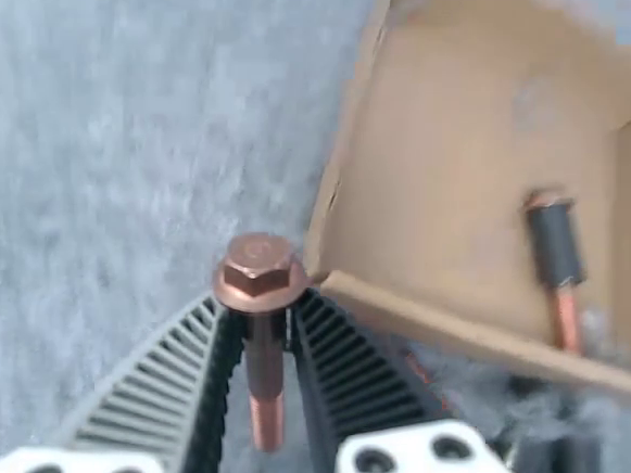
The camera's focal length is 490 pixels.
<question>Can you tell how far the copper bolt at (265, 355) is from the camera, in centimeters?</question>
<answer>Somewhere near 12.2 cm.</answer>
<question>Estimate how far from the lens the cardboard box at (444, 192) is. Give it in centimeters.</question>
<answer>The camera is 19.7 cm from the cardboard box at (444, 192).</answer>
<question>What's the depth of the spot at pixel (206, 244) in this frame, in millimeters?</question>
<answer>It's roughly 158 mm from the lens.</answer>
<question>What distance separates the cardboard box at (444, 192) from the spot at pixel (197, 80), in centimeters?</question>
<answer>Straight line: 10.3 cm.</answer>
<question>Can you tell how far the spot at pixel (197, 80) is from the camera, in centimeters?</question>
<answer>Approximately 16.8 cm.</answer>
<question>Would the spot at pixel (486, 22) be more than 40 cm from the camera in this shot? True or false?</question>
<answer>False</answer>
